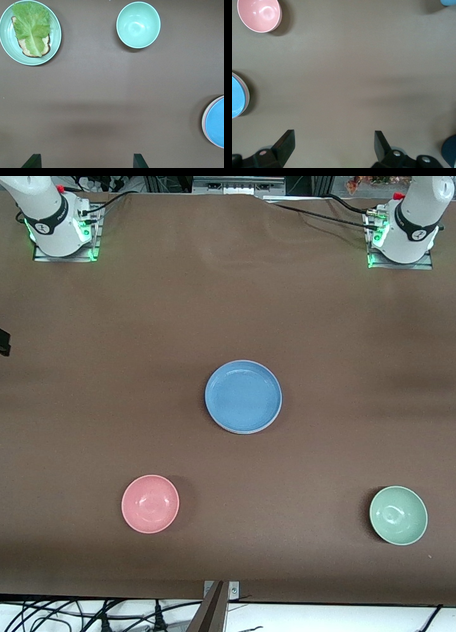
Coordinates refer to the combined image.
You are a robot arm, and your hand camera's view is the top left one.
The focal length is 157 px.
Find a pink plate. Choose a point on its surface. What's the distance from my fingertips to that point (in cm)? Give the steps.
Where the fingertips would meet: at (87, 157), depth ≈ 16.4 cm
Pink plate: at (205, 121), depth ≈ 55.2 cm
Forward = object depth - fingertip depth = 55.2 - 16.4 = 38.8 cm
Right of the fingertips ≈ 39.4 cm
Down from the fingertips ≈ 1.9 cm
Distance = sqrt(forward^2 + right^2 + down^2) = sqrt(38.8^2 + 39.4^2 + 1.9^2) = 55.3 cm
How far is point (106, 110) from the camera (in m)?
0.56
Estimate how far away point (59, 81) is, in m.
0.55
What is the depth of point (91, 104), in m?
0.56
